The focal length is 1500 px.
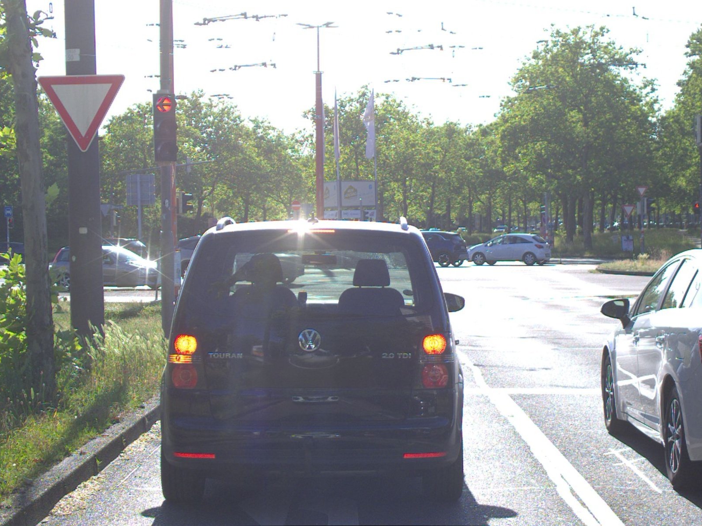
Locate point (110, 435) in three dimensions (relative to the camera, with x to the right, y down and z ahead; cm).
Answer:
(-170, 121, 1066)

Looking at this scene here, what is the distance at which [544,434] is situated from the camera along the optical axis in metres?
11.7

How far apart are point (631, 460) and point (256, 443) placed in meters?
3.48

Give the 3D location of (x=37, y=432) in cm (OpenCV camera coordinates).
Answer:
(-217, 117, 1042)

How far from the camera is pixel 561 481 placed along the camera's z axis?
30.1 feet

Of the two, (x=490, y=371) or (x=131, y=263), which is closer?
(x=490, y=371)

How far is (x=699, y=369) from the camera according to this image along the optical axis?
28.6 ft

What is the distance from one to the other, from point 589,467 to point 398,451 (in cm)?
260

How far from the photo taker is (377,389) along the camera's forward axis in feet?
26.3

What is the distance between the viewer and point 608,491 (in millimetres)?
9065

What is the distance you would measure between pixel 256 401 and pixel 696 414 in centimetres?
261

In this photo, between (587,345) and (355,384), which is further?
(587,345)

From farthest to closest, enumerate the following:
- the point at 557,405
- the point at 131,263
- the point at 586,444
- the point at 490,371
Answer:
the point at 131,263
the point at 490,371
the point at 557,405
the point at 586,444

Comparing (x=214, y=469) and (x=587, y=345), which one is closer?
(x=214, y=469)

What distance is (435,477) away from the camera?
8.45m

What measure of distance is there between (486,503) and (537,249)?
61224 mm

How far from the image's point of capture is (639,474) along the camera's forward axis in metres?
9.91

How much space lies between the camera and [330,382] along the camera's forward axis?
8.08m

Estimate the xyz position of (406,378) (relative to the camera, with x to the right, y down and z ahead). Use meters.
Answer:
(0.30, 0.61, 8.06)

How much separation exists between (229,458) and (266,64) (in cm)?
2540

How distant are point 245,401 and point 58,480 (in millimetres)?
1425

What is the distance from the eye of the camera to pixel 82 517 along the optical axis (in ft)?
26.9

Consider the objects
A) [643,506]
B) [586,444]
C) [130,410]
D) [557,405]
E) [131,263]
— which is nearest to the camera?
[643,506]
